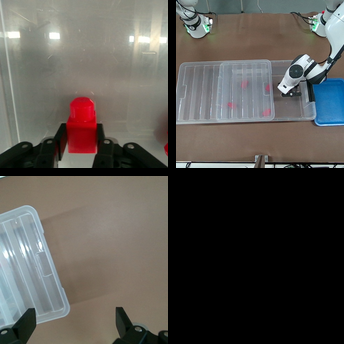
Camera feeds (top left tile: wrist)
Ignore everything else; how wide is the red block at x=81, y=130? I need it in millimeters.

31

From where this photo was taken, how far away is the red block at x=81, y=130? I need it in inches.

5.4

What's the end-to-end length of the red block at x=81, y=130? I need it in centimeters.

5.9

